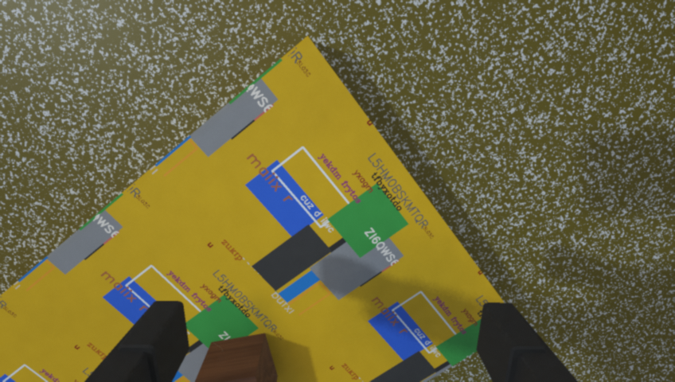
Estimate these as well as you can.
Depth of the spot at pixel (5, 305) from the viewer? 16.6 cm.
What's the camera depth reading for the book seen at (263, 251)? 16.1 cm.
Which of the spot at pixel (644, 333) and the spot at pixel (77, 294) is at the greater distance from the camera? The spot at pixel (644, 333).
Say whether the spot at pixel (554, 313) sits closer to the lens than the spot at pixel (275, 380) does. No.
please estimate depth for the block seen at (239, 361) 15.9 cm.
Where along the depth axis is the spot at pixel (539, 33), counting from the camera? 16.0 cm.
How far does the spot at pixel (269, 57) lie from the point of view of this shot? 16.0 cm.
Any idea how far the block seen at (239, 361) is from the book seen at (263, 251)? 4.8 cm.
